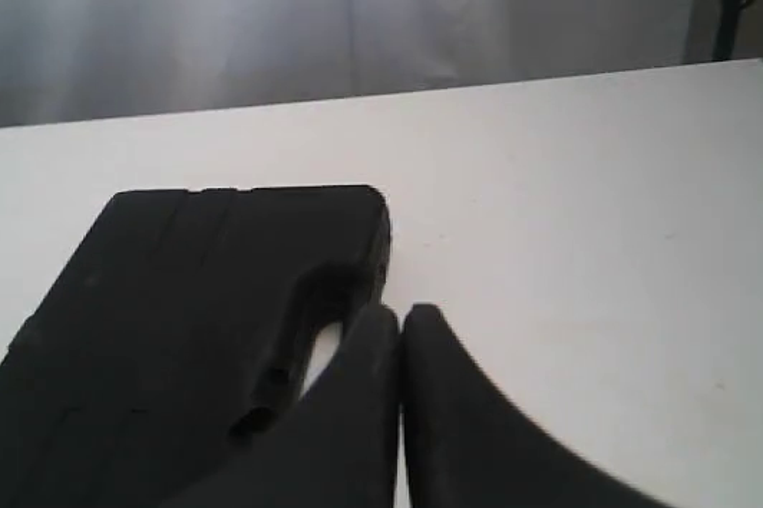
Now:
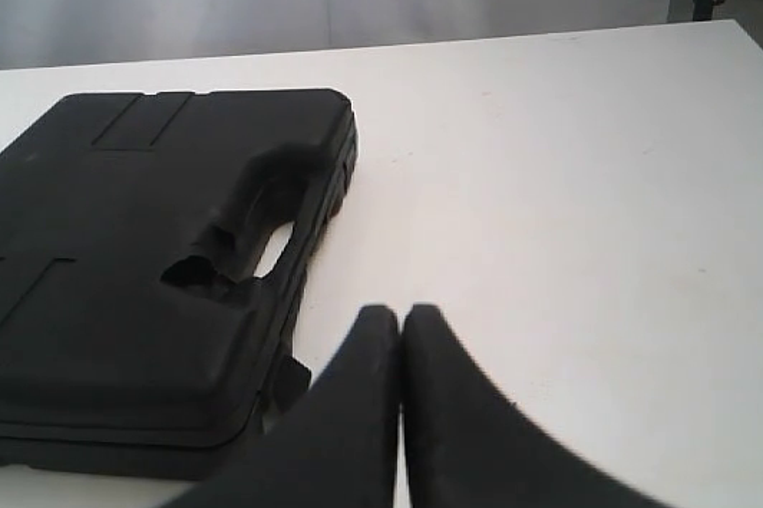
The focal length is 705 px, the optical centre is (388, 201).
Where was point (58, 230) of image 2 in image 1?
[127, 374]
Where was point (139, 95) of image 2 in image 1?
[185, 192]
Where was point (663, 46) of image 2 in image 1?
[690, 94]
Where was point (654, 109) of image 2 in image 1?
[681, 180]
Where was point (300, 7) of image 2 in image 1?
[324, 34]
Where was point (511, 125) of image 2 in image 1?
[539, 199]
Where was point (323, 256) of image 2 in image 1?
hidden
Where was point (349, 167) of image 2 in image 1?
[385, 263]
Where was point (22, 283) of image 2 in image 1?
[104, 441]
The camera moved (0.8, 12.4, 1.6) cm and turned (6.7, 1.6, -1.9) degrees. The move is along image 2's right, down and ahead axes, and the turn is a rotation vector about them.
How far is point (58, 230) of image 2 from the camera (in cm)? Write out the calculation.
Match in image 1: (127, 374)
Lens distortion: small
Without the rotation = (127, 374) rotated by (-6.7, -1.6, 1.9) degrees = (87, 457)
Shift in y = 457 - 230 = 227 px
Pixels from centre = 457 - 201 = 256 px
Depth = (focal length × move down - pixels from centre × move ahead) / shift = (705 × 12.4 - 256 × 1.6) / 227 = (8742 - 409.6) / 227 = 8332.4 / 227 = 36.7 cm
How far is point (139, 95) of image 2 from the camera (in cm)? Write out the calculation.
Match in image 1: (185, 192)
Lens distortion: small
Without the rotation = (185, 192) rotated by (-6.7, -1.6, 1.9) degrees = (161, 268)
Shift in y = 268 - 95 = 173 px
Pixels from centre = 268 - 201 = 67 px
Depth = (focal length × move down - pixels from centre × move ahead) / shift = (705 × 12.4 - 67 × 1.6) / 173 = (8742 - 107.2) / 173 = 8634.8 / 173 = 49.9 cm
